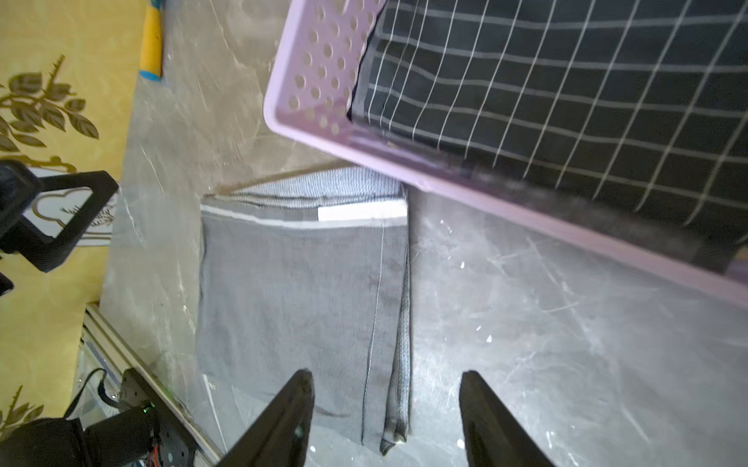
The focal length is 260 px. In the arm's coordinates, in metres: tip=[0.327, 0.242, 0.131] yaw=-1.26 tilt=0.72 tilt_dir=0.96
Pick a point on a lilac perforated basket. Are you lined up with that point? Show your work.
Lilac perforated basket: pixel (328, 28)
Going straight down, the gripper lands at: (456, 318)
Error right in the image: about -0.077 m
Error up in the image: about 0.205 m
Image right, in the arm's axes = (cos(yaw), sin(yaw)) = (cos(-1.26), sin(-1.26)) = (0.306, -0.952)
Image up, in the arm's axes = (-sin(yaw), cos(yaw)) = (0.952, 0.306)
Move = error right * image right + error up * image up = -0.077 * (0.306, -0.952) + 0.205 * (0.952, 0.306) = (0.172, 0.136) m
Target = tip + move = (0.327, 0.242) + (0.172, 0.136) = (0.499, 0.378) m
Distance to move = sqrt(0.172^2 + 0.136^2) = 0.219 m
Lined up (within 0.02 m)? 0.219 >= 0.02, so no
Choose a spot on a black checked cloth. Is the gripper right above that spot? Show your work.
Black checked cloth: pixel (590, 98)
Going straight down, the gripper lands at: (456, 318)
Error right in the image: about 0.082 m
Error up in the image: about 0.123 m
Image right, in the arm's axes = (cos(yaw), sin(yaw)) = (cos(-1.26), sin(-1.26)) = (0.306, -0.952)
Image up, in the arm's axes = (-sin(yaw), cos(yaw)) = (0.952, 0.306)
Move = error right * image right + error up * image up = 0.082 * (0.306, -0.952) + 0.123 * (0.952, 0.306) = (0.142, -0.040) m
Target = tip + move = (0.327, 0.242) + (0.142, -0.040) = (0.469, 0.202) m
Distance to move = sqrt(0.142^2 + (-0.040)^2) = 0.148 m
Lined up (within 0.02 m)? 0.148 >= 0.02, so no
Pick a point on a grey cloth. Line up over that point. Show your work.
Grey cloth: pixel (305, 283)
Going straight down, the gripper lands at: (456, 318)
Error right in the image: about -0.137 m
Error up in the image: about 0.020 m
Image right, in the arm's axes = (cos(yaw), sin(yaw)) = (cos(-1.26), sin(-1.26)) = (0.306, -0.952)
Image up, in the arm's axes = (-sin(yaw), cos(yaw)) = (0.952, 0.306)
Move = error right * image right + error up * image up = -0.137 * (0.306, -0.952) + 0.020 * (0.952, 0.306) = (-0.023, 0.137) m
Target = tip + move = (0.327, 0.242) + (-0.023, 0.137) = (0.304, 0.379) m
Distance to move = sqrt((-0.023)^2 + 0.137^2) = 0.139 m
Lined up before the move (within 0.02 m)? 0.139 >= 0.02, so no
